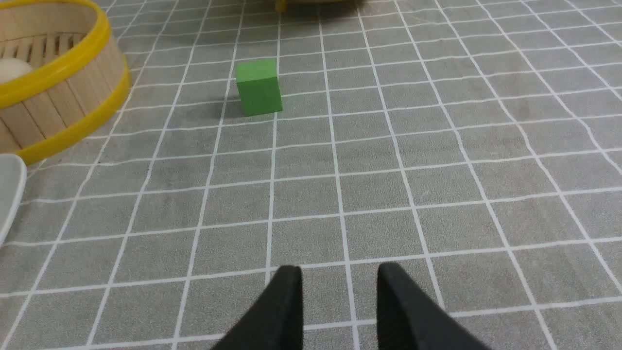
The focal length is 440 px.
Q1. I'm about to grab the green cube. How wide is it? Tell me briefly.
A1. Best guess: 37 mm.

